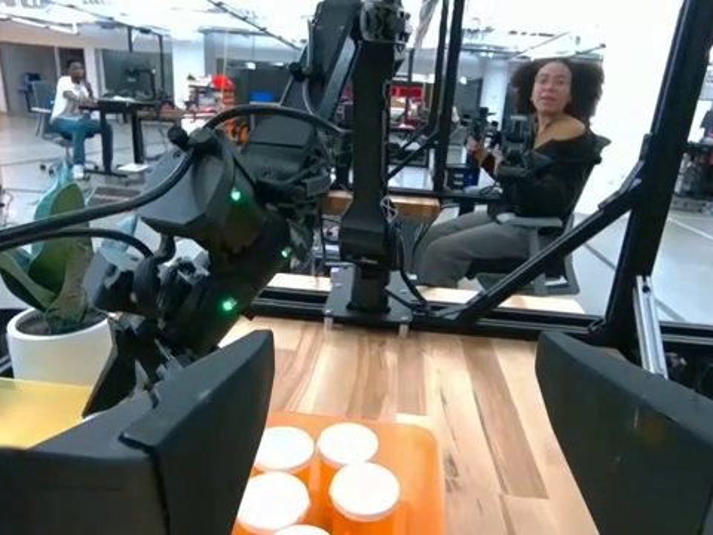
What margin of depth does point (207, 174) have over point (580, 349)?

0.209 m.

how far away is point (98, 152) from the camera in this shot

4.954 m.

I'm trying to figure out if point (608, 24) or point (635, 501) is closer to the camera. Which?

Point (635, 501).

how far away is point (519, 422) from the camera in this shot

0.508 m.

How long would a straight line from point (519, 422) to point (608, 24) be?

4.417 m.

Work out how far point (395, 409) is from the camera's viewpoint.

0.521 m.

